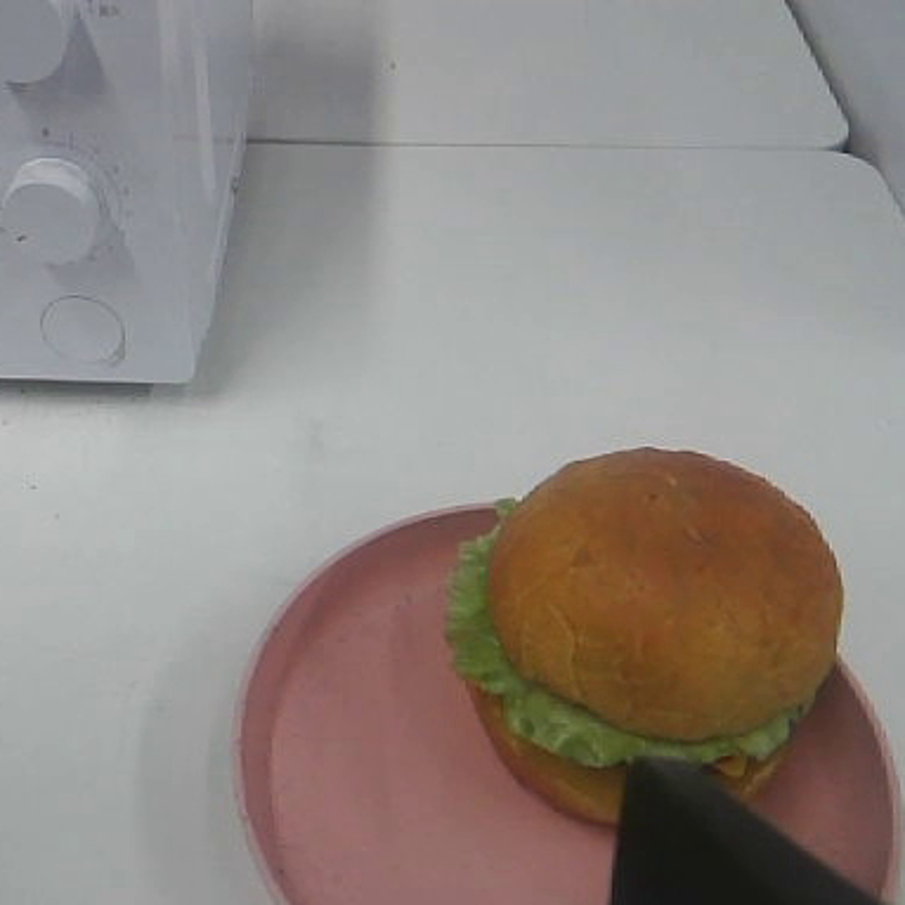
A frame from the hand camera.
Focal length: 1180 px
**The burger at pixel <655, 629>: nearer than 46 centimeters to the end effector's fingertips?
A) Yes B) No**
A

